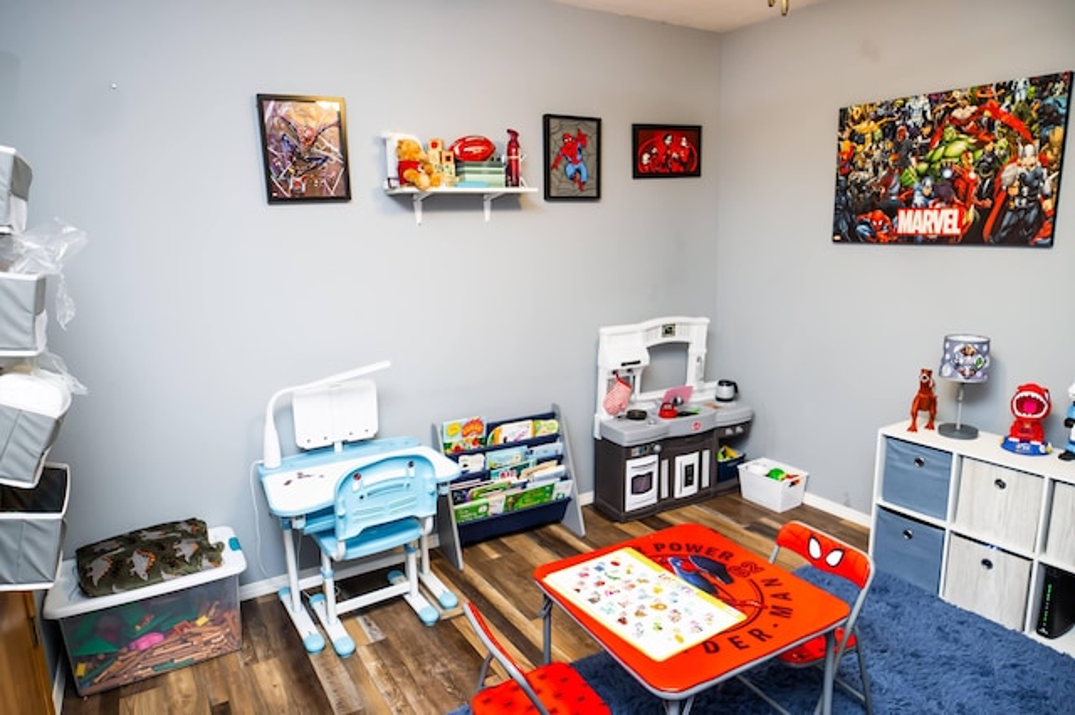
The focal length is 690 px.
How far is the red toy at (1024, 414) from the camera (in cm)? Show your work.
Edges: (1026, 383), (1026, 455)
Real size ≈ 27.5 cm
Apparent size = 455 - 383 = 72 px
Depth = focal length · real size / apparent size = 690 · 27.5 / 72 = 263.5 cm
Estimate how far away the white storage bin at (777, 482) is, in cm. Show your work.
Edges: (738, 479), (808, 479)
Real size ≈ 37.4 cm
Apparent size = 808 - 738 = 70 px
Depth = focal length · real size / apparent size = 690 · 37.4 / 70 = 368.7 cm
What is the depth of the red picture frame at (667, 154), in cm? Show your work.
Edges: (631, 150), (701, 150)
Real size ≈ 37.7 cm
Apparent size = 701 - 631 = 70 px
Depth = focal length · real size / apparent size = 690 · 37.7 / 70 = 371.6 cm
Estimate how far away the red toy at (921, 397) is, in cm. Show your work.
Edges: (924, 368), (917, 431)
Real size ≈ 27.2 cm
Apparent size = √((924 - 917)² + (431 - 368)²) = 63 px
Depth = focal length · real size / apparent size = 690 · 27.2 / 63 = 297.9 cm
